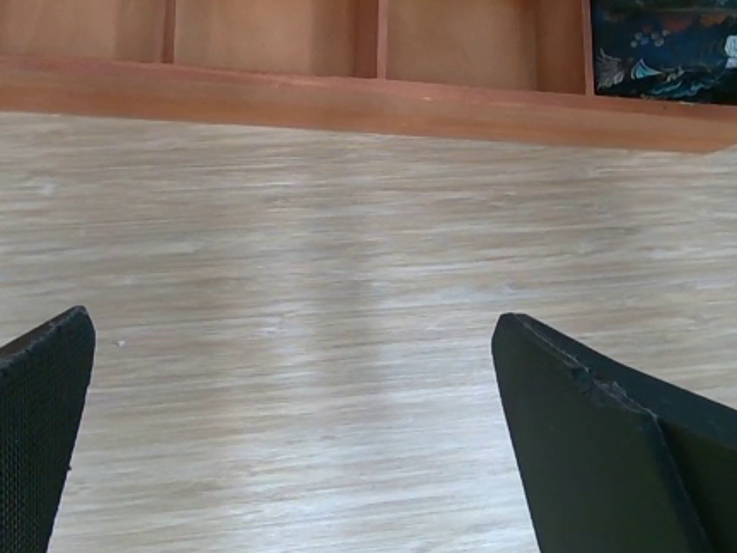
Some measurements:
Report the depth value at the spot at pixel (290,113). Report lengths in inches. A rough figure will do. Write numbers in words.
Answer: eleven inches
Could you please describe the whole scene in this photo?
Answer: A light, wood-grained surface fills most of the view, with two dark gripper fingers reaching in from the lower left and lower right. Along the top is a reddish-brown wooden tray or box divided into compartments. The compartment at the right holds a dark item with a colourful decorative design, while the others in view look empty.
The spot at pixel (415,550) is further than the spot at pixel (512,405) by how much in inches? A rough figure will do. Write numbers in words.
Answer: six inches
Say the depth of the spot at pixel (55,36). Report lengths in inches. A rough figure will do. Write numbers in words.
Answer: eleven inches
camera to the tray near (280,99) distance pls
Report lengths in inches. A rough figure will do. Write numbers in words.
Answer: ten inches
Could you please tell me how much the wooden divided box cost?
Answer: I can't tell from the photo.
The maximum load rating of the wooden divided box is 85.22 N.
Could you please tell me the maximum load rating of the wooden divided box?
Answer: 85.22 N
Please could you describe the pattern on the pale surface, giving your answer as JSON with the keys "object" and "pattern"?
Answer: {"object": "pale surface", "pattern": "streaky wood grain running roughly horizontally"}
